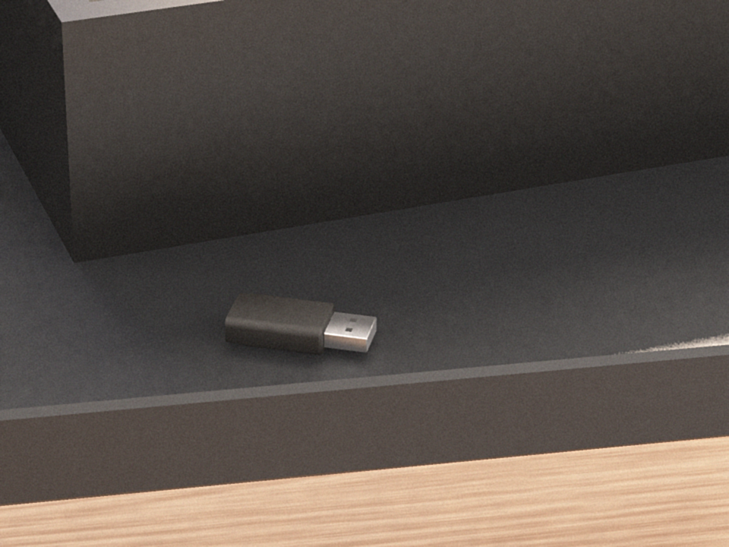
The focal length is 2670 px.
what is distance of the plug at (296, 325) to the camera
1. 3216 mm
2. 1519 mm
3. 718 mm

3

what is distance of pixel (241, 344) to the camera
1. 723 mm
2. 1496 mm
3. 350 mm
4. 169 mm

1

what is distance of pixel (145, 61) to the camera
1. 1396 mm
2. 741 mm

2

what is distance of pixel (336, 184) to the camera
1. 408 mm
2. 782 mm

2

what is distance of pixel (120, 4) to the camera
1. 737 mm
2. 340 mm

1

